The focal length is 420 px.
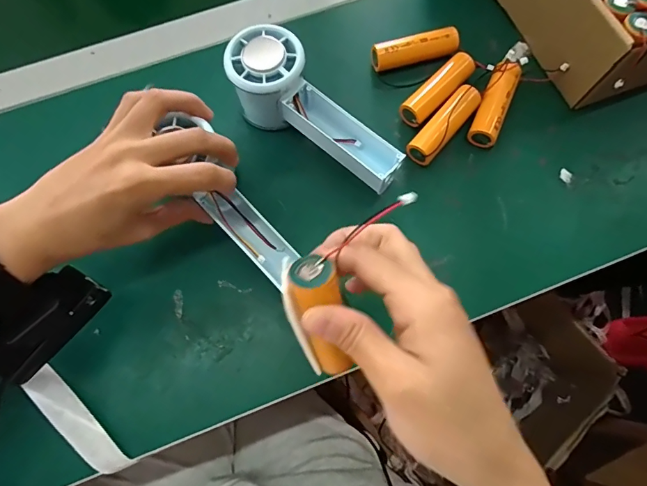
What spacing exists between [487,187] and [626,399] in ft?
2.95

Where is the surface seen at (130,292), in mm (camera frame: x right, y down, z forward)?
(-141, 36, 306)

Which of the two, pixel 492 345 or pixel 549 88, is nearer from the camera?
pixel 549 88

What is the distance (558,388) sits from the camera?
2.459 ft

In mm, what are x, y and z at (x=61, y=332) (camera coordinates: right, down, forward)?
(-161, 55, 259)

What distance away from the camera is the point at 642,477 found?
0.76m

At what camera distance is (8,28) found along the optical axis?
81.9cm

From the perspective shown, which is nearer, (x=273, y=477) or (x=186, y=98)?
(x=186, y=98)

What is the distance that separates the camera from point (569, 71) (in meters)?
0.33

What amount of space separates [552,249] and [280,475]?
0.34m

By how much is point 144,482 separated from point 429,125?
431mm

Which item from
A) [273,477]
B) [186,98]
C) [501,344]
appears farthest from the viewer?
[501,344]

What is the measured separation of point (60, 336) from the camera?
0.26 m

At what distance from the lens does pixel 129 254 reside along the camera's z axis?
0.30m

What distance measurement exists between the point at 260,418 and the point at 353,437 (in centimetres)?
11.1

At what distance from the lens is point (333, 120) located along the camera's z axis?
1.062ft

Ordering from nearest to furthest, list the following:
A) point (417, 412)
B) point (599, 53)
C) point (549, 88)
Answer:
point (417, 412), point (599, 53), point (549, 88)

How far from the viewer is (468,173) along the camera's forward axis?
334 mm

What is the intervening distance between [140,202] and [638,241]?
346mm

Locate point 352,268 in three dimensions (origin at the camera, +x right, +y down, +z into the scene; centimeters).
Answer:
(1.3, 1.1, 19.3)

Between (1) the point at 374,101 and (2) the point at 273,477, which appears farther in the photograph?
(2) the point at 273,477

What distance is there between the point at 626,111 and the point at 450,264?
21.0cm

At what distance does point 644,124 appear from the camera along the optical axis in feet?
1.15
